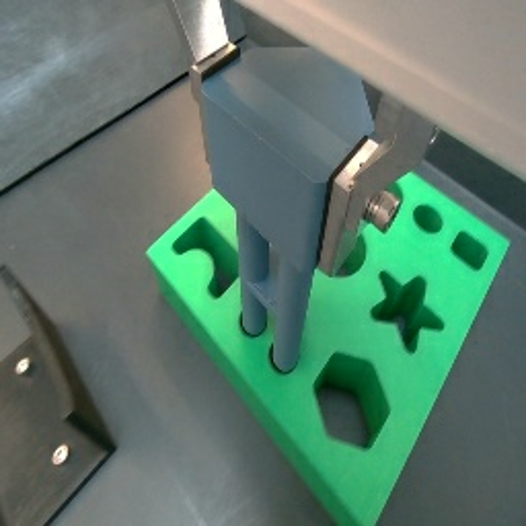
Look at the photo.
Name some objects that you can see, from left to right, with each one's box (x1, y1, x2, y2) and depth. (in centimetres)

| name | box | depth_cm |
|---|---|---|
| black metal bracket | [0, 267, 115, 526] | 25.7 |
| green shape sorting block | [148, 175, 508, 526] | 24.7 |

